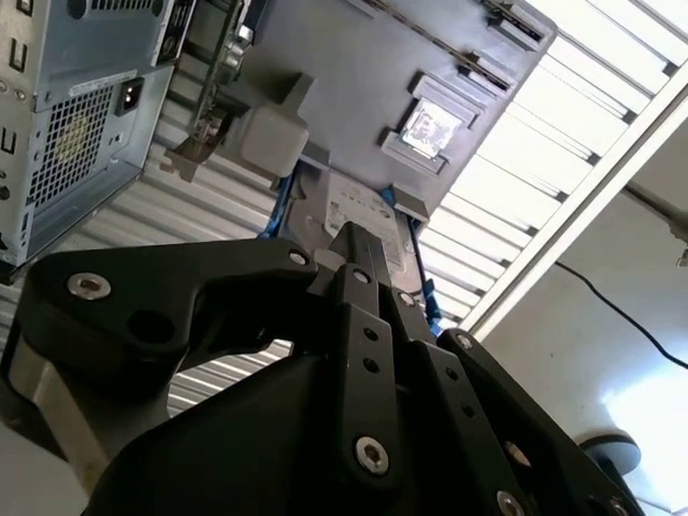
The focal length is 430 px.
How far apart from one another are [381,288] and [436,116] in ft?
0.767

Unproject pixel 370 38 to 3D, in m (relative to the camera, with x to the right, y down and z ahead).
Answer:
(0.020, -0.158, 0.305)

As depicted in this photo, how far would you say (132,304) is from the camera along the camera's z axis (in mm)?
71

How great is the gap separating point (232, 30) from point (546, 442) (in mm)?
251

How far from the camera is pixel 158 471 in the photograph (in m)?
0.053

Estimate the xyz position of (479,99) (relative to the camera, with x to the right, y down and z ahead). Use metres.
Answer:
(0.105, -0.121, 0.324)

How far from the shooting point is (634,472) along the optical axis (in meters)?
1.960

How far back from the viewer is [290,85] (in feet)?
1.060

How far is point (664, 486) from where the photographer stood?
79.80 inches

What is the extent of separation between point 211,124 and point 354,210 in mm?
114

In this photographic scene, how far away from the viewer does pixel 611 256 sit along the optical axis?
129.8cm

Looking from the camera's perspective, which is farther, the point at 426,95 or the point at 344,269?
the point at 426,95

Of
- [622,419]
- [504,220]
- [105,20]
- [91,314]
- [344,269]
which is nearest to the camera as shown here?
[91,314]

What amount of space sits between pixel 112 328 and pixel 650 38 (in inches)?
15.80

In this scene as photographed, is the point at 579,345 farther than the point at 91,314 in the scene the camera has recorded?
Yes

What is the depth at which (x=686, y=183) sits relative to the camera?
3.669ft

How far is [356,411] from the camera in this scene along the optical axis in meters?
0.068
